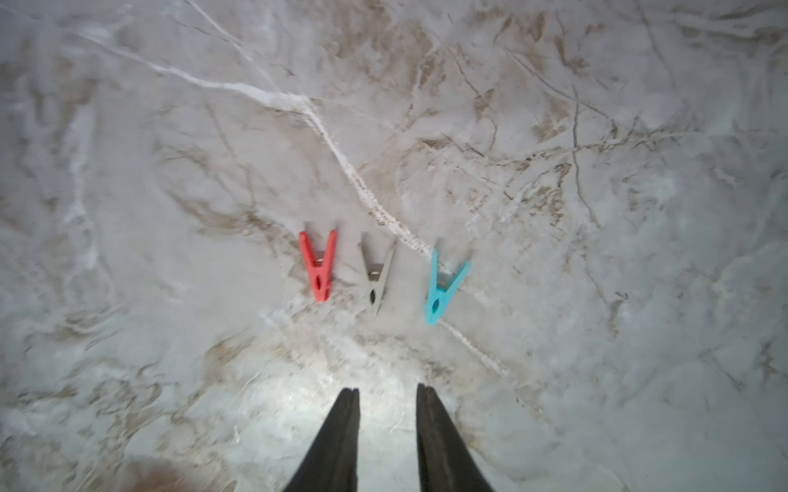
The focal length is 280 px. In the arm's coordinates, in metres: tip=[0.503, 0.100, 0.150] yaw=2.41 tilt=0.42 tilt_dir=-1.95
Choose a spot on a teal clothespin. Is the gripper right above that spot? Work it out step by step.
Teal clothespin: pixel (439, 296)
Spot straight below the gripper: (414, 297)
Error right in the picture ≈ 0.019 m
Error up in the picture ≈ 0.005 m
Picture right, in the arm's axes = (cos(yaw), sin(yaw)) = (cos(2.41), sin(2.41)) = (-0.744, 0.668)
Picture up, in the arm's axes = (-sin(yaw), cos(yaw)) = (-0.668, -0.744)
Move = error right × picture right + error up × picture up = 0.019 × (-0.744, 0.668) + 0.005 × (-0.668, -0.744) = (-0.017, 0.009) m
Goal = tip + move = (0.503, 0.100) + (-0.017, 0.009) = (0.486, 0.109) m
Length of the move = √((-0.017)² + 0.009²) = 0.019 m
Lined up (within 0.02 m)? 0.019 < 0.02, so yes
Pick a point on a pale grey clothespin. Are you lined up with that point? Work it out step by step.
Pale grey clothespin: pixel (373, 288)
Spot straight below the gripper: (414, 297)
Error right in the picture ≈ -0.033 m
Error up in the picture ≈ 0.010 m
Picture right, in the arm's axes = (cos(yaw), sin(yaw)) = (cos(2.41), sin(2.41)) = (-0.744, 0.668)
Picture up, in the arm's axes = (-sin(yaw), cos(yaw)) = (-0.668, -0.744)
Move = error right × picture right + error up × picture up = -0.033 × (-0.744, 0.668) + 0.010 × (-0.668, -0.744) = (0.018, -0.029) m
Goal = tip + move = (0.503, 0.100) + (0.018, -0.029) = (0.521, 0.071) m
Length of the move = √(0.018² + (-0.029)²) = 0.034 m
Lined up (within 0.02 m)? 0.034 ≥ 0.02, so no
